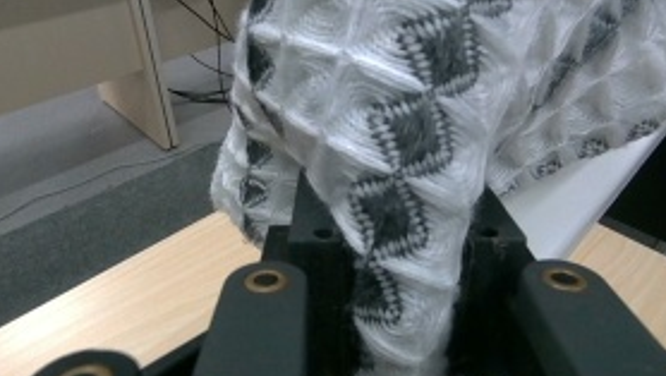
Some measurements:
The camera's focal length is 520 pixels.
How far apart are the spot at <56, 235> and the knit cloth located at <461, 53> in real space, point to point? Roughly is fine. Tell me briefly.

approx 168cm

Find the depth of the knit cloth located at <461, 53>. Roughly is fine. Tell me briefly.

7cm, roughly.

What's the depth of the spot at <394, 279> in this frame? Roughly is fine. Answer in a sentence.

It's roughly 8cm from the lens.

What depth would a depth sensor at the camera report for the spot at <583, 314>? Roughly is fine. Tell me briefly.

Around 6cm.

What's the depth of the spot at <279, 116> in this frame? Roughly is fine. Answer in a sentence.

It's 9cm away.

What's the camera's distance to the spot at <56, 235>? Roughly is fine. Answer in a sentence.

It's 153cm away.

